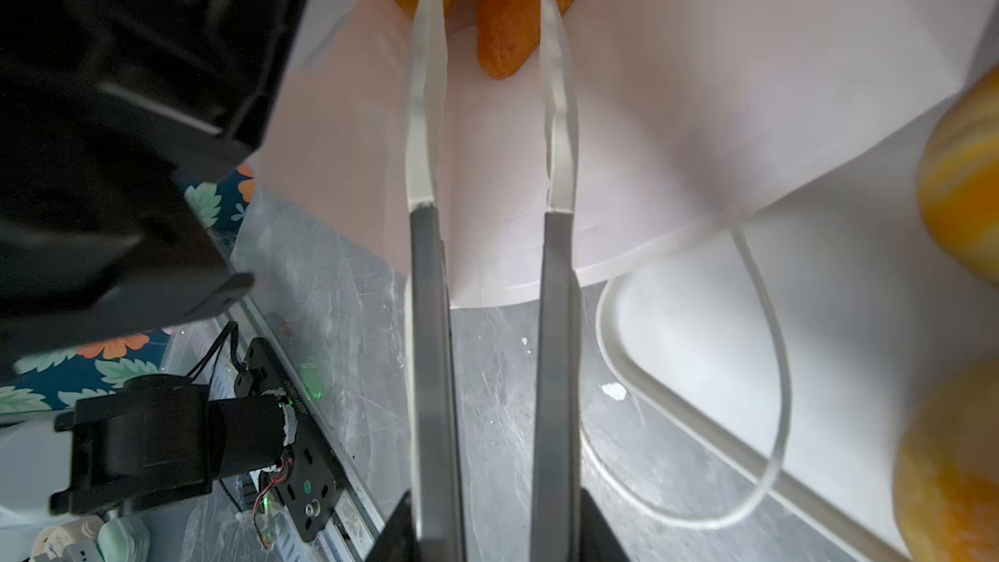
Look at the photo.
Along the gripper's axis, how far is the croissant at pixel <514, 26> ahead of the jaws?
Still 6.9 in.
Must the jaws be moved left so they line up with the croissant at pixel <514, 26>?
No
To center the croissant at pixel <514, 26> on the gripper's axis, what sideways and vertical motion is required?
Go 0.5 in to the right and 4.1 in up.
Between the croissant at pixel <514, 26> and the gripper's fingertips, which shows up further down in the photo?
In the photo, the gripper's fingertips appear further down.
